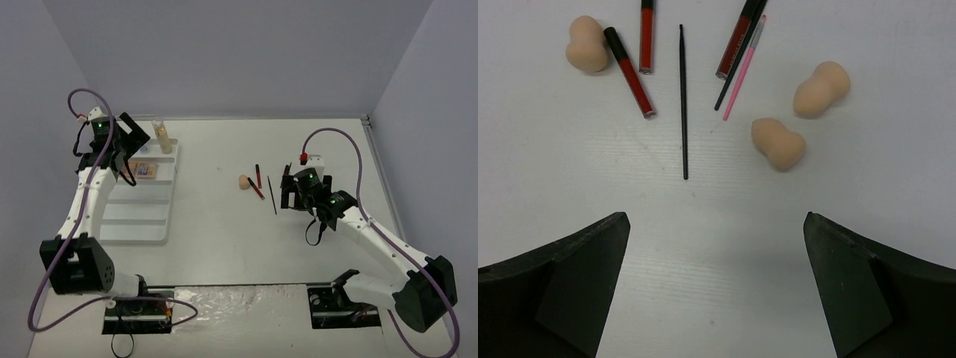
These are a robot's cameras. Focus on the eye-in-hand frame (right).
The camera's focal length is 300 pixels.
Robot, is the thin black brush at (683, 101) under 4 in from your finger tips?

Nope

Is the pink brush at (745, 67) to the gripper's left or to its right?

Going by the photo, right.

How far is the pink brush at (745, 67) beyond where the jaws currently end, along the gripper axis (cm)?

Something like 20.1 cm.

